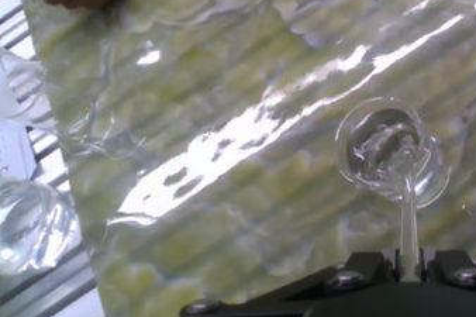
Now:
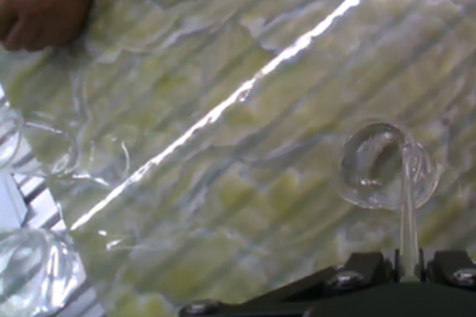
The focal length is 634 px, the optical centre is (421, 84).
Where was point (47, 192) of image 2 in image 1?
[58, 152]
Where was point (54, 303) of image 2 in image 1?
[45, 261]
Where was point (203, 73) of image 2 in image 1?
[229, 51]
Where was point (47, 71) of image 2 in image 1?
[79, 36]
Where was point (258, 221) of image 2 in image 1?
[262, 201]
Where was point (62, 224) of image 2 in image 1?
[67, 185]
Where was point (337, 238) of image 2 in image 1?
[338, 226]
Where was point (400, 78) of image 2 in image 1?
[424, 72]
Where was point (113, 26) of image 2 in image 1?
out of view
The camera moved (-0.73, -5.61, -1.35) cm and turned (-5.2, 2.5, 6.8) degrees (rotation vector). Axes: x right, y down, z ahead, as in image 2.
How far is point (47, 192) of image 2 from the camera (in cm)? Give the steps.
Match in image 1: (58, 152)
Lens distortion: small
With the camera's turn undone = (58, 152) rotated by (5.2, -2.5, -6.8) degrees = (31, 140)
Parallax in y = 140 − 192 = -52 px
Pixels from centre = 140 − 84 = 56 px
Depth = (focal length × move down − pixels from centre × move ahead) ÷ parallax = (634 × (-5.61) − 56 × (-1.35)) ÷ (-52) = (-3556.74 − (-75.6)) ÷ (-52) = -3481.14 ÷ (-52) = 66.9 cm
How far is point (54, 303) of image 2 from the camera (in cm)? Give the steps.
Match in image 1: (45, 261)
Lens distortion: small
With the camera's turn undone = (45, 261) rotated by (5.2, -2.5, -6.8) degrees = (37, 249)
Parallax in y = 249 − 303 = -54 px
Pixels from centre = 249 − 84 = 165 px
Depth = (focal length × move down − pixels from centre × move ahead) ÷ parallax = (634 × (-5.61) − 165 × (-1.35)) ÷ (-54) = (-3556.74 − (-222.75)) ÷ (-54) = -3333.99 ÷ (-54) = 61.7 cm
